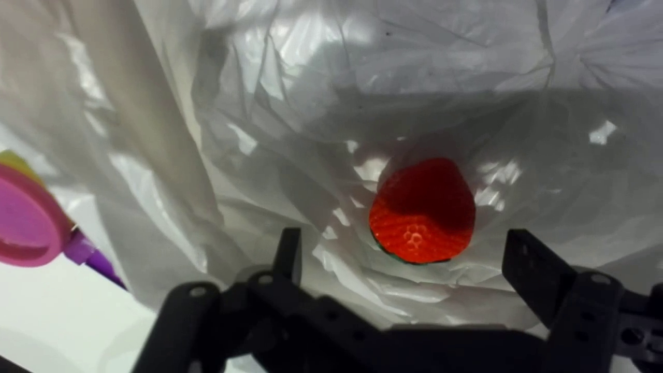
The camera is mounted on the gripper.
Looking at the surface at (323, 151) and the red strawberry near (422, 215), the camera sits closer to the red strawberry near (422, 215).
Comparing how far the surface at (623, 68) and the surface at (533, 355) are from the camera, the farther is the surface at (623, 68).
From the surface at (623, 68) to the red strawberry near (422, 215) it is 9.4 cm.
